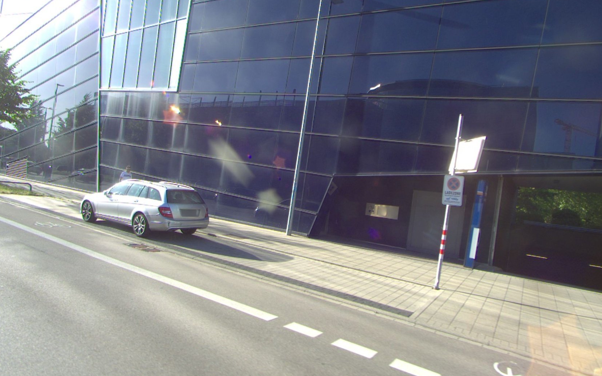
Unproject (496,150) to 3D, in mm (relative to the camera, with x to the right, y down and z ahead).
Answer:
(5324, -971, 9650)

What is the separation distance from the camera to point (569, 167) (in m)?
8.78

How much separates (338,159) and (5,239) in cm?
896

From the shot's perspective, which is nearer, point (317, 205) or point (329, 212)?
point (317, 205)

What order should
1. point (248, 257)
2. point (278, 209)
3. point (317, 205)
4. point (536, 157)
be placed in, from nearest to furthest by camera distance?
point (248, 257), point (536, 157), point (317, 205), point (278, 209)

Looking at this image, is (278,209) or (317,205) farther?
(278,209)

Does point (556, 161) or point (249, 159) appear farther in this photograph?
point (249, 159)

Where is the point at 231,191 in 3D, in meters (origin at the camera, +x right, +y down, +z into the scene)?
(-2.92, 0.15, 15.04)

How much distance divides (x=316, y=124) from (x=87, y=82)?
1674 centimetres

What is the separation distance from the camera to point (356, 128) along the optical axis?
12.1 m

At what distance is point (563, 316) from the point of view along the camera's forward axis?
20.5 feet

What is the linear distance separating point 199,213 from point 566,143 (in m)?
9.72

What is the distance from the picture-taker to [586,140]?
28.3 ft

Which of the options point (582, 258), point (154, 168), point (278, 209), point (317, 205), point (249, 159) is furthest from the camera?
point (582, 258)

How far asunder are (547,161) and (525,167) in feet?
1.64

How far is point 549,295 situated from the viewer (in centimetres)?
761

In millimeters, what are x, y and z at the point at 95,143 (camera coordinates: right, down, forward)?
(-11888, -2436, 21131)

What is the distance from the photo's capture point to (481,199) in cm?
1001

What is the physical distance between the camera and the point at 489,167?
382 inches

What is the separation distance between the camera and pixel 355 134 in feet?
39.4

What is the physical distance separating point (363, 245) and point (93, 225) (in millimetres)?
8428

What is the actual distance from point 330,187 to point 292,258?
13.7 feet

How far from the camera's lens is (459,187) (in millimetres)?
7355
